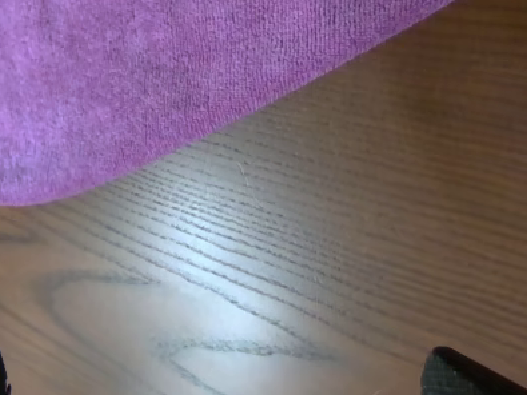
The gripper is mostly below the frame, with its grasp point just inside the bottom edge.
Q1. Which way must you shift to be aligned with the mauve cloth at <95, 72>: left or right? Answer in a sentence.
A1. Compared with the jaws, the mauve cloth at <95, 72> is off to the left.

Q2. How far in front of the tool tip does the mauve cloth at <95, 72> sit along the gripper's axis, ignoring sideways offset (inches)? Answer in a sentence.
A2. Moving straight along its axis, the tool tip reaches the level of the mauve cloth at <95, 72> after 6.6 inches.

